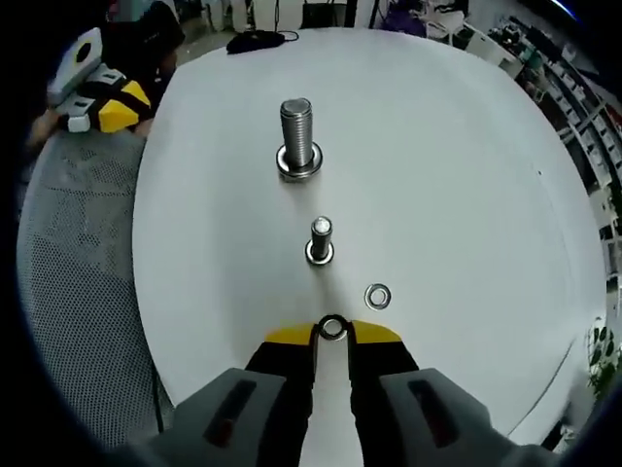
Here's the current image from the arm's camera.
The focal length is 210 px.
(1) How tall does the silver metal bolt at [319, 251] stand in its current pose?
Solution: 2.4 inches
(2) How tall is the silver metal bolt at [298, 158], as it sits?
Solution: 2.7 inches
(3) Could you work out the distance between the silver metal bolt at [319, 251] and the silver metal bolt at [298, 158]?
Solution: 2.7 inches
